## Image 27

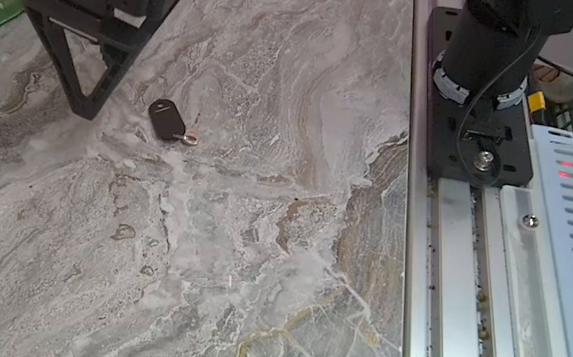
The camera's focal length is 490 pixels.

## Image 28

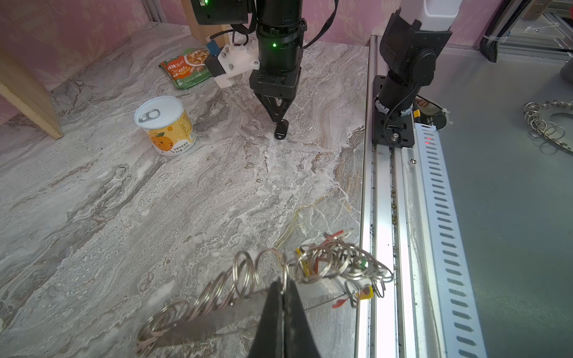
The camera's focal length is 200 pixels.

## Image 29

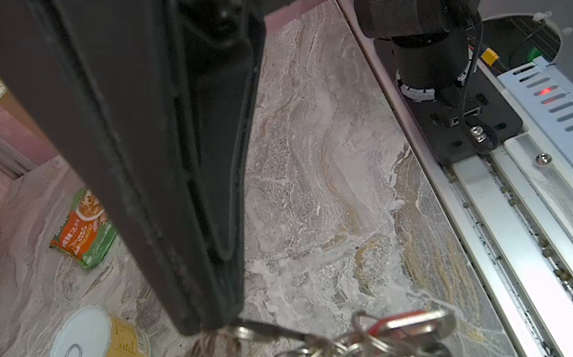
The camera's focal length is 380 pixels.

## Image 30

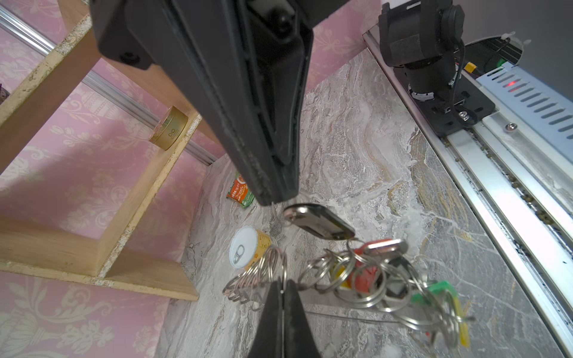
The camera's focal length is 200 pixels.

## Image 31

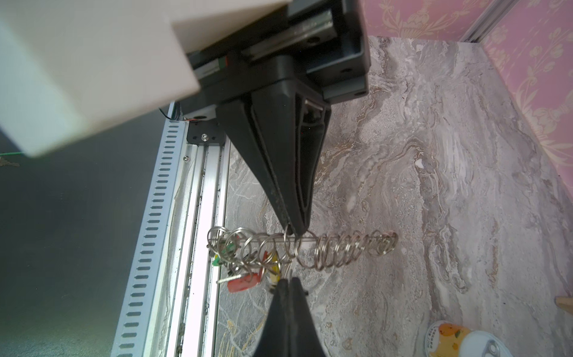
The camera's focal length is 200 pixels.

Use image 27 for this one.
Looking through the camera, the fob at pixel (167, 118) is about forty centimetres away.
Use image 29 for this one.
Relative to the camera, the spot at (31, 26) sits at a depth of six centimetres.
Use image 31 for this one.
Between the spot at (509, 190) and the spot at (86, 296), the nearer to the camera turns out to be the spot at (86, 296).
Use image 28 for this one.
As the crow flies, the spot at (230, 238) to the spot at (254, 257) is four centimetres.
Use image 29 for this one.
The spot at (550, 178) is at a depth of thirty-three centimetres.
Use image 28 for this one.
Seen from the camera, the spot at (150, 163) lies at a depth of thirty-five centimetres.
